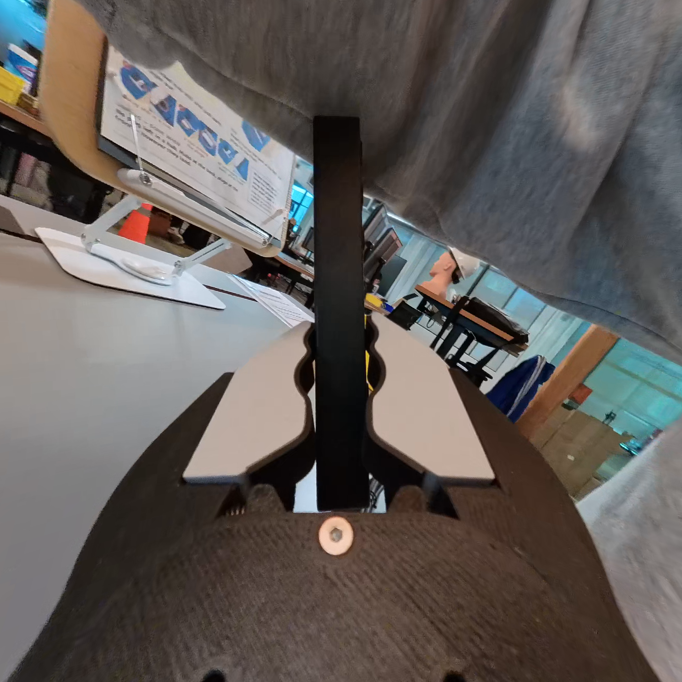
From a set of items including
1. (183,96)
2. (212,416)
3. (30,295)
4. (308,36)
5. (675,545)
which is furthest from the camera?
(183,96)

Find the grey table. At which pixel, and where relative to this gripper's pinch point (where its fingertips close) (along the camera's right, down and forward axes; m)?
(92, 369), offset (-0.194, 0.031, 0.081)

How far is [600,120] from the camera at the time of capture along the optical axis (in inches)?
4.40

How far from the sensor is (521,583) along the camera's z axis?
0.045 metres

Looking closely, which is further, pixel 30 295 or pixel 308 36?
pixel 30 295

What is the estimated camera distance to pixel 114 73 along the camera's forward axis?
280mm

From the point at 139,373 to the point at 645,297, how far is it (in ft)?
1.149

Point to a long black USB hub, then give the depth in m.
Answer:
(336, 258), 0.120 m

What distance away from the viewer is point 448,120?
121 mm

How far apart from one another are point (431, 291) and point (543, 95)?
1925 millimetres

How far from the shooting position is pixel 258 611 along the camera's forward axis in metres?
0.042

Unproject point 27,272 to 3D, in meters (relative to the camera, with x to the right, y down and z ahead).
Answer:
(-0.322, -0.071, 0.294)

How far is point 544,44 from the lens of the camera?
10.4 cm

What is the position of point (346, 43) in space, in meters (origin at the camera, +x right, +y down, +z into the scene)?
(0.002, -0.105, 0.101)

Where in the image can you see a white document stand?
(146, 263)

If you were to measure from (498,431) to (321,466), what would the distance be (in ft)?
0.212

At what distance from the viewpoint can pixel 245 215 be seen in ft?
1.455

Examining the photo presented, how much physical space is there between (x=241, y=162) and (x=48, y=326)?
32.8 cm

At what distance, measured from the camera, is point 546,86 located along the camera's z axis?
0.108m

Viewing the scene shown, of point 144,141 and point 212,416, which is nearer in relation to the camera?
point 212,416

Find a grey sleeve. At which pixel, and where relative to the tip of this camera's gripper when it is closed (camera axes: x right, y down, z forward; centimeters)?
(480,111), offset (5.9, -8.7, -2.6)
